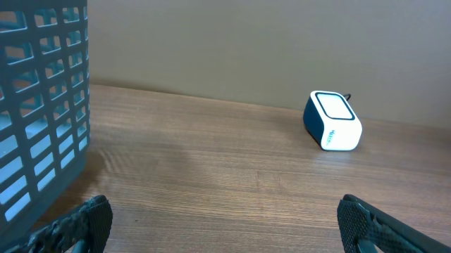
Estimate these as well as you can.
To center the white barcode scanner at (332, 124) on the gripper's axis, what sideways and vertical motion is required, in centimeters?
Right by 21.3 centimeters; down by 12.2 centimeters
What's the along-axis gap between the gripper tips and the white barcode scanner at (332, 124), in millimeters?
342 millimeters
